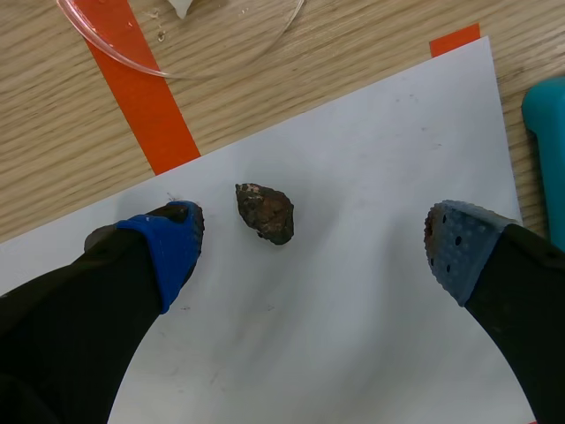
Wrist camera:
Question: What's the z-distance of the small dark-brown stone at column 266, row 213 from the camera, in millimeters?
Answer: 125 mm.

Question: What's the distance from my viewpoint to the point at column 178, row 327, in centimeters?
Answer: 16.1 cm.

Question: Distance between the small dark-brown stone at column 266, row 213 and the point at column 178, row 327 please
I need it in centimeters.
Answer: 7.6 cm.

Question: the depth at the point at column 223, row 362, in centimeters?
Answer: 16.8 cm.

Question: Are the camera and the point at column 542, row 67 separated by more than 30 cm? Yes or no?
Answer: No.

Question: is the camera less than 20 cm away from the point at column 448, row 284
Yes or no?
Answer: Yes.

